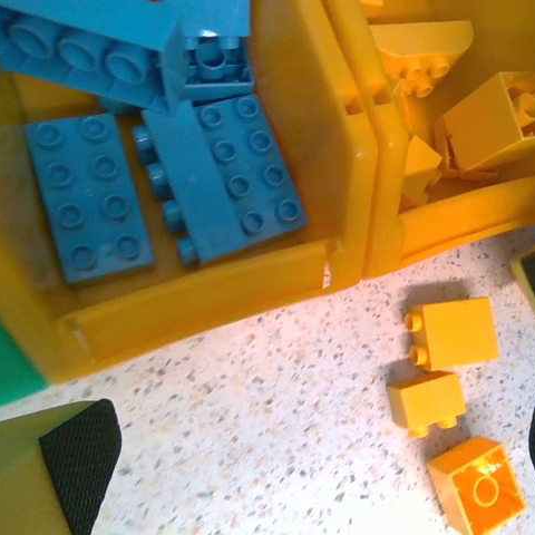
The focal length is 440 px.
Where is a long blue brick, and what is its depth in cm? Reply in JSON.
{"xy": [119, 49], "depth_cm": 14.3}
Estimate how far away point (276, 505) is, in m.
0.189
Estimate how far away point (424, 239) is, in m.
0.188
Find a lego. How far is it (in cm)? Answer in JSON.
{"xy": [91, 206], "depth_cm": 16.3}
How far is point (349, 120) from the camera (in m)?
0.138
